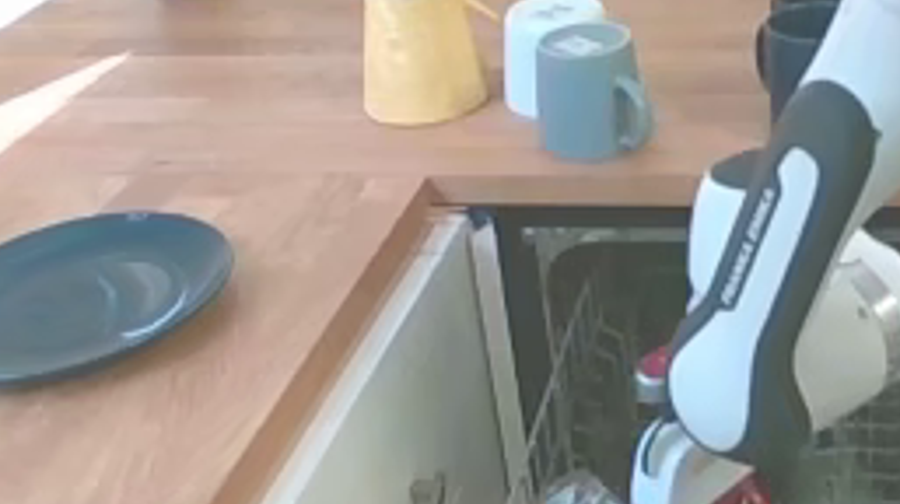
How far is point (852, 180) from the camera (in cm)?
72.6
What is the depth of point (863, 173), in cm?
72.2
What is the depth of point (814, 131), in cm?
73.5
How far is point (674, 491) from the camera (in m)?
0.94
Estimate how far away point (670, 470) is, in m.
0.93
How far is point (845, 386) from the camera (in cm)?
81.3
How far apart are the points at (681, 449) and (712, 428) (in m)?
0.12
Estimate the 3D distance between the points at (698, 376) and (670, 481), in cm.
14.7
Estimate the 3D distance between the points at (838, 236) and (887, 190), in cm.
3.5
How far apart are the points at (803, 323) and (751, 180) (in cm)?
14.9
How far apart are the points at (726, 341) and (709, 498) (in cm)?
22.6
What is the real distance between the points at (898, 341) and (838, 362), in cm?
5.6
